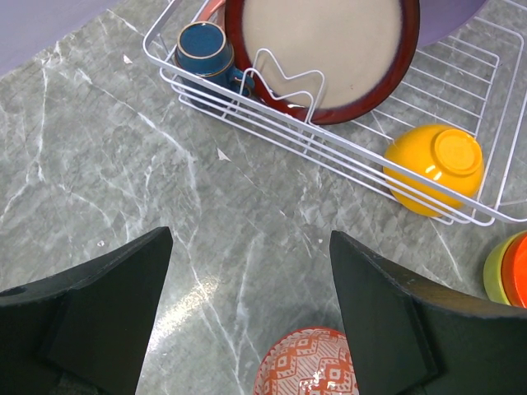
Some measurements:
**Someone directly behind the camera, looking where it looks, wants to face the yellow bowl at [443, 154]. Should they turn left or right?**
right

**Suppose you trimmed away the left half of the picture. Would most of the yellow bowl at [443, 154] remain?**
yes

